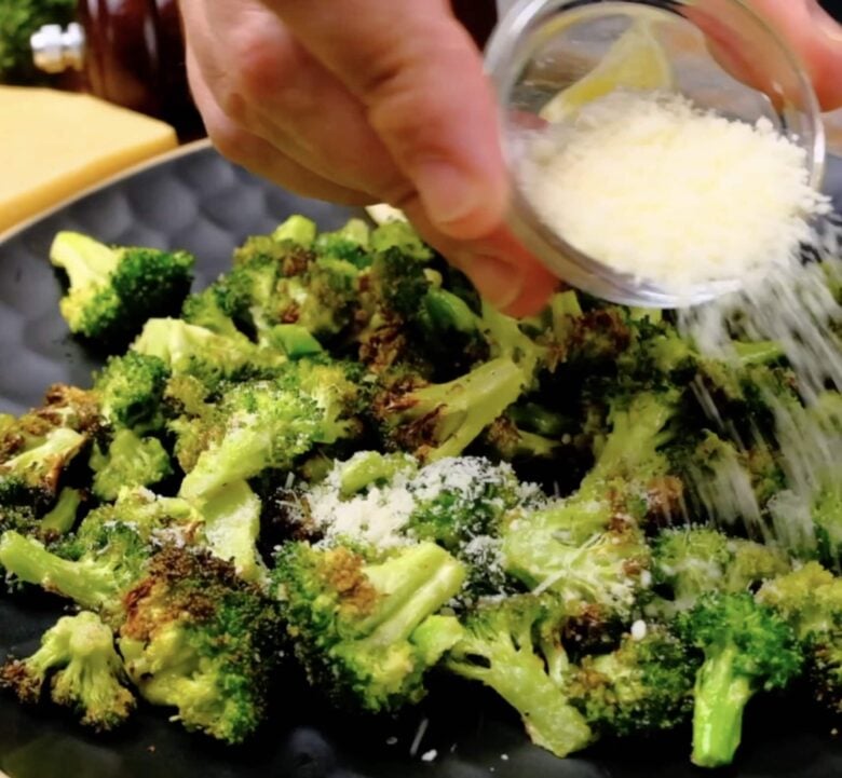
I need the width of the charred broccoli floret at 200,643. (Unit: m) Leave out the unit. 0.033
Longest visible extent of the white cheese pile at 669,189, in m? Leave out the unit. 0.061
